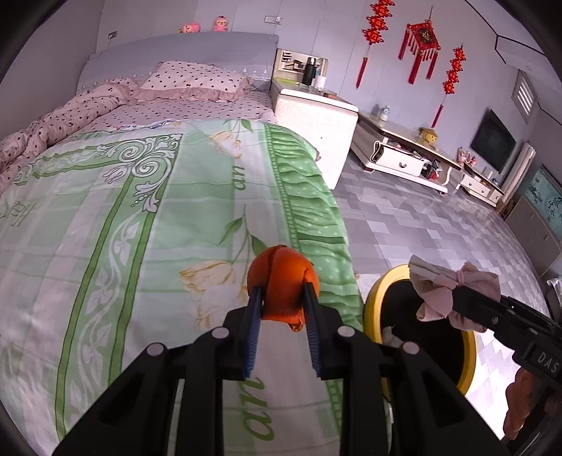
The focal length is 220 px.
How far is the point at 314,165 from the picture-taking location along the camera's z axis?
44.3cm

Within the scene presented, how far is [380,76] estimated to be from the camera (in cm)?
167.0

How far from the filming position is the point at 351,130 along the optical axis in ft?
3.522

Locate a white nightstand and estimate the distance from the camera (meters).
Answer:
(316, 116), 1.012 meters

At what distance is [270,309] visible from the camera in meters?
0.114

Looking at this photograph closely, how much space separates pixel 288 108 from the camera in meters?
0.973

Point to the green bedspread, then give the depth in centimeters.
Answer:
(141,228), 28.6 centimeters

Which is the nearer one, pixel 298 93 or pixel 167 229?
pixel 167 229

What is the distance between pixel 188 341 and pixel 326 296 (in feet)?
0.555

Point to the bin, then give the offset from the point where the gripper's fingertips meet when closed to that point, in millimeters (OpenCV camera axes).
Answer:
(372, 309), offset (124, 60, 132)

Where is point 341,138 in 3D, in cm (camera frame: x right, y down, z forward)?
(34.6, -57.8, 110.6)

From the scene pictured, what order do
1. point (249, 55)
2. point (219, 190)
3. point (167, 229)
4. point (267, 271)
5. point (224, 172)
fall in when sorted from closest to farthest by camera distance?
point (267, 271)
point (167, 229)
point (219, 190)
point (224, 172)
point (249, 55)

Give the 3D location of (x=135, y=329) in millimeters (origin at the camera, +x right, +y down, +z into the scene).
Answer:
(-163, 101, 185)

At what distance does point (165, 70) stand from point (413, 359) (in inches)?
72.59

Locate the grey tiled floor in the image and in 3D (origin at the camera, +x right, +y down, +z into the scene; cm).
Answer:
[439,232], at (131.8, -5.9, 144.9)

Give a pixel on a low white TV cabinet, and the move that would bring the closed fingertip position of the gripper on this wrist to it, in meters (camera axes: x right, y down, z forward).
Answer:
[404, 151], offset (1.171, -0.868, 1.555)

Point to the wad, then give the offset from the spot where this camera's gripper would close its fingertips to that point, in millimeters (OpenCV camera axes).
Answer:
(442,295), offset (114, 5, -13)

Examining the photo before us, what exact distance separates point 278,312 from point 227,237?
0.639ft

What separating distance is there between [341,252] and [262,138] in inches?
12.13

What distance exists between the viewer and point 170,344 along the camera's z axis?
18.2cm

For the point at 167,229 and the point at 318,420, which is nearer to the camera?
the point at 318,420

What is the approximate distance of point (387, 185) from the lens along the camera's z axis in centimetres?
175.9

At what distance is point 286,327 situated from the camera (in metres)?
0.218
